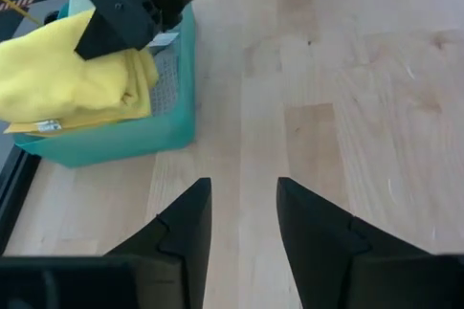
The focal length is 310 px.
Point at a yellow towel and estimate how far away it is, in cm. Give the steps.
Location: (47, 85)
Opposite edges: (47, 25), (63, 116)
Size in pixels = √((63 - 47)² + (116 - 25)²) = 92 px
Real size ≈ 8.4 cm
Depth = focal length · real size / size in pixels = 310 · 8.4 / 92 = 28.3 cm
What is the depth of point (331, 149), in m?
0.289
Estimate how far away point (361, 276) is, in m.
0.055
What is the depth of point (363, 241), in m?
0.063
